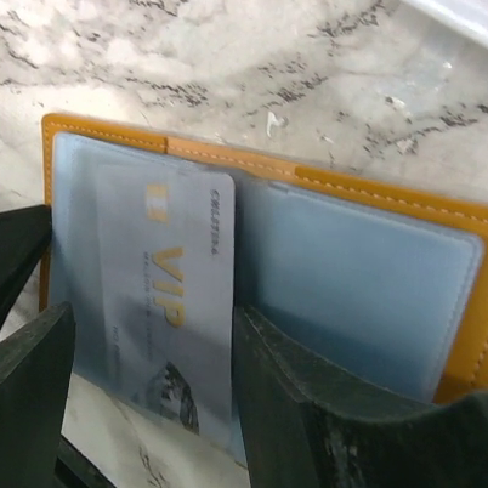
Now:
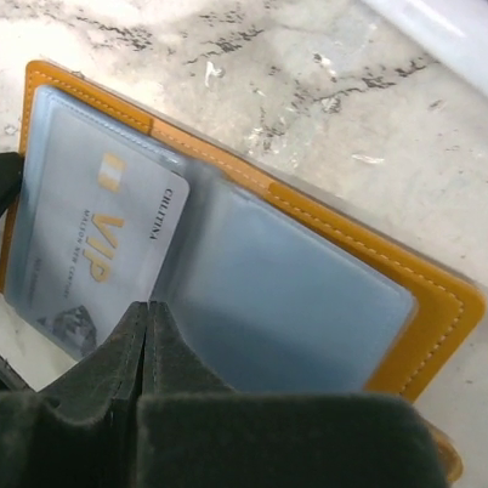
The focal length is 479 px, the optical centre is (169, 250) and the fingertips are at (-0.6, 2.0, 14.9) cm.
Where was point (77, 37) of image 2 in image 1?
[127, 97]
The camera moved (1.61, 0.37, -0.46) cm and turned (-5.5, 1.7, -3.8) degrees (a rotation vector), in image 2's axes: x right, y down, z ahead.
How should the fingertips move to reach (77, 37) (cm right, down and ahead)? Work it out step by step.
In image 1: (127, 97)
Lens distortion: small
With the camera's turn undone = (127, 97) rotated by (5.5, -1.7, 3.8) degrees = (123, 41)
Disparity in x = 123 − 77 = 46 px
Pixels from centre = 123 − 169 = -46 px
Depth = (focal length × move right − pixels from centre × move ahead) / disparity = (479 × 1.61 − (-46) × (-0.46)) / 46 = (771.19 − 21.16) / 46 = 750.03 / 46 = 16.3 cm
Right of the camera = (x − centre x) × depth / focal length = (77 − 169) × 16.3 / 479 = -3.1 cm
Down from the camera = (y − centre y) × depth / focal length = (37 − 250) × 16.3 / 479 = -7.2 cm
From the fingertips = (right, down, depth) − fingertips = (-3.1, -7.2, 16.3) − (-0.6, 2.0, 14.9) = (-2.5, -9.2, 1.4) cm
Between the fingers? no
